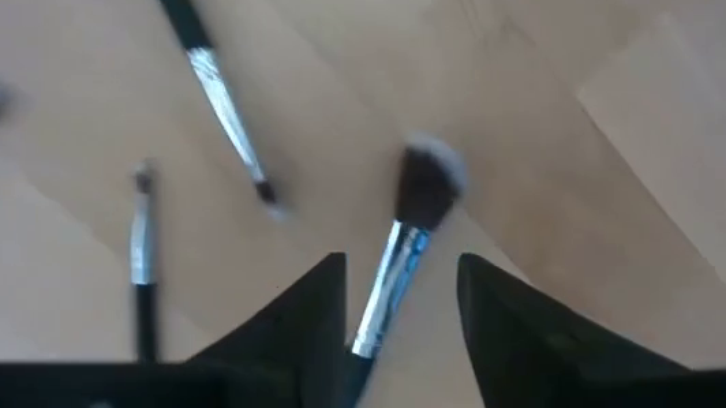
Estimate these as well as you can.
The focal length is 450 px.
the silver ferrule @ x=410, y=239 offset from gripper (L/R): Right by 4 mm.
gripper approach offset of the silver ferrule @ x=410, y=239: 30 mm.
